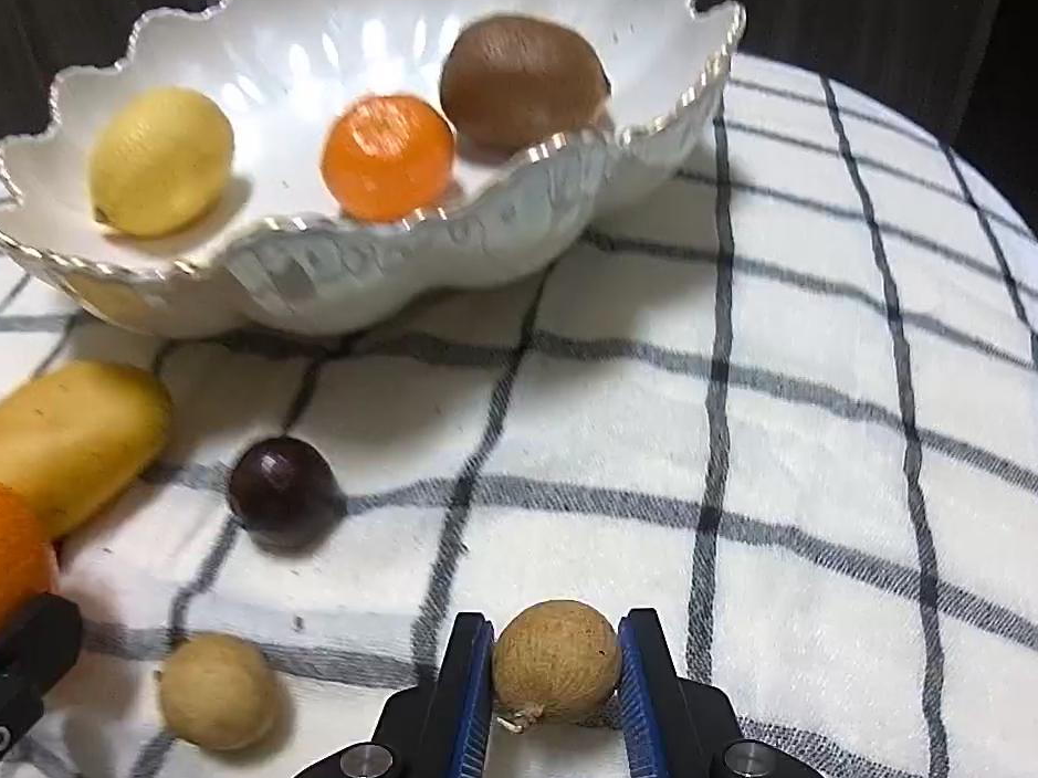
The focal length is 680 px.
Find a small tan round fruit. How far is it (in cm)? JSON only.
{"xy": [554, 662], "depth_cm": 10.7}
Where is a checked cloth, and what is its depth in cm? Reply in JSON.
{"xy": [820, 465], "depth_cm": 17.6}
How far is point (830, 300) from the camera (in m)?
0.213
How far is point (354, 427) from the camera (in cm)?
18.4
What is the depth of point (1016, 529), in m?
0.161
